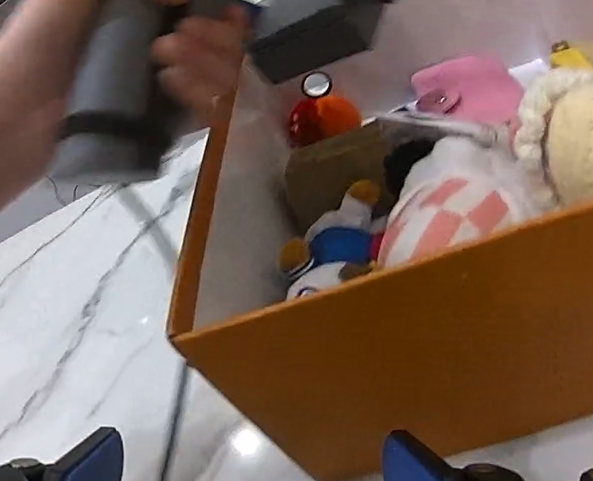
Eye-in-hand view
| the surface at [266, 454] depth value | 24.3 centimeters |
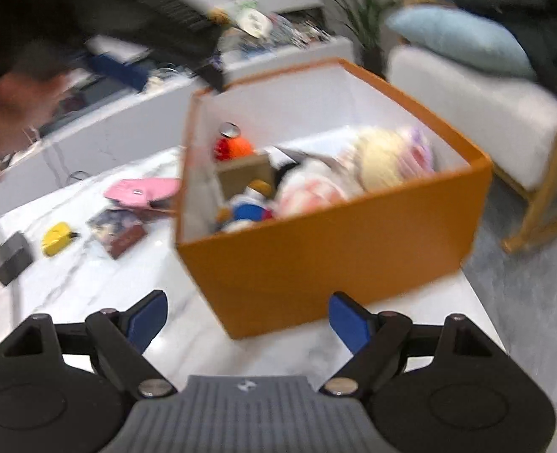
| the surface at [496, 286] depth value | 61.6 centimeters |
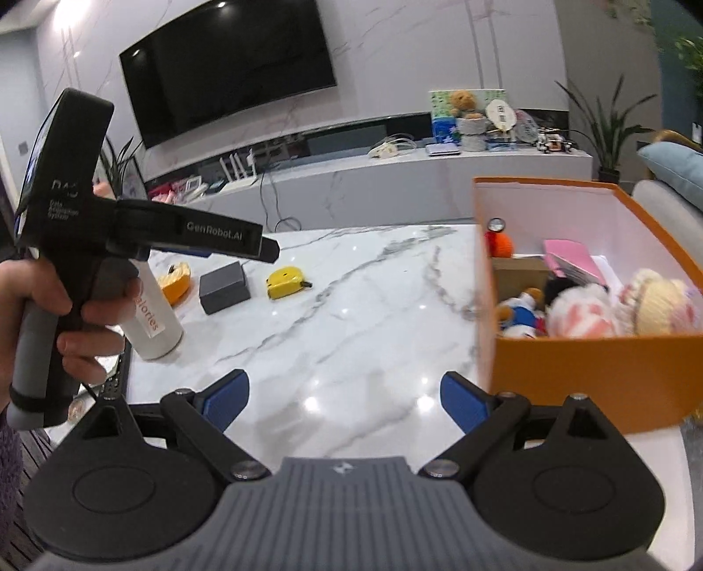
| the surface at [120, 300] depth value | 14.6 centimeters |
